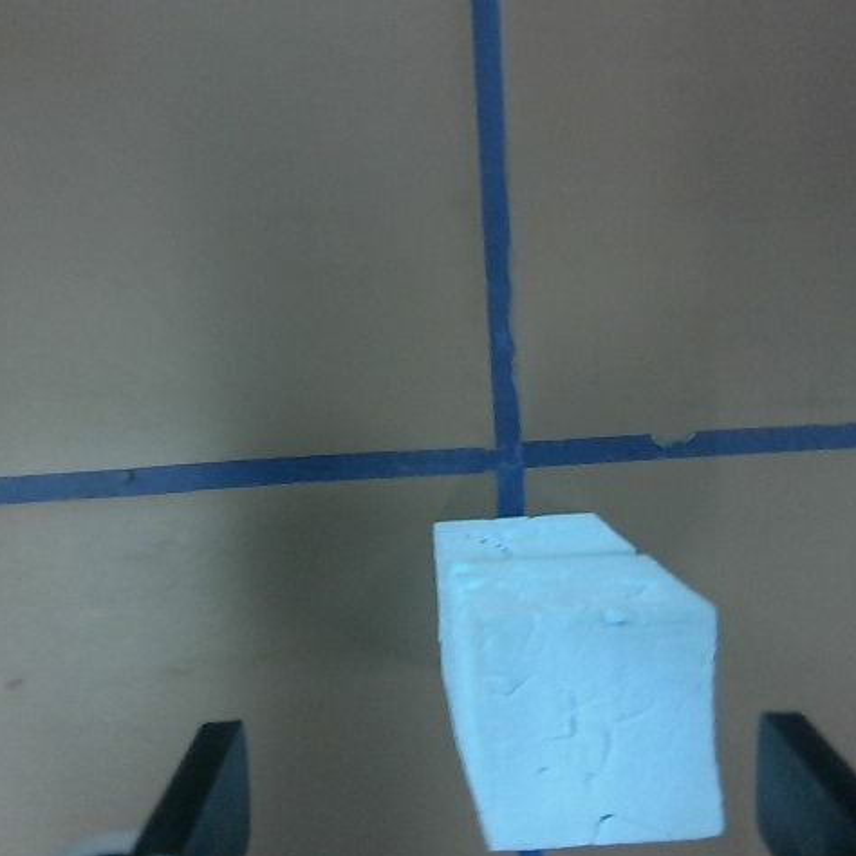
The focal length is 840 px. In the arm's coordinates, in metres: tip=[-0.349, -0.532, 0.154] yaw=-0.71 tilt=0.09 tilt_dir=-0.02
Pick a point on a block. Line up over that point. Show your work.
Block: pixel (576, 645)
Where the gripper would land: (474, 669)
Error right in the image ~ 0.025 m
Error up in the image ~ 0.005 m
Image right, in the arm's axes = (cos(yaw), sin(yaw)) = (cos(-0.71), sin(-0.71)) = (0.758, -0.652)
Image up, in the arm's axes = (-sin(yaw), cos(yaw)) = (0.652, 0.758)
Move = error right * image right + error up * image up = 0.025 * (0.758, -0.652) + 0.005 * (0.652, 0.758) = (0.022, -0.013) m
Target = tip + move = (-0.349, -0.532) + (0.022, -0.013) = (-0.327, -0.545) m
Distance to move = sqrt(0.022**2 + (-0.013)**2) = 0.026 m
Lined up before moving (within 0.02 m)? 0.026 >= 0.02, so no
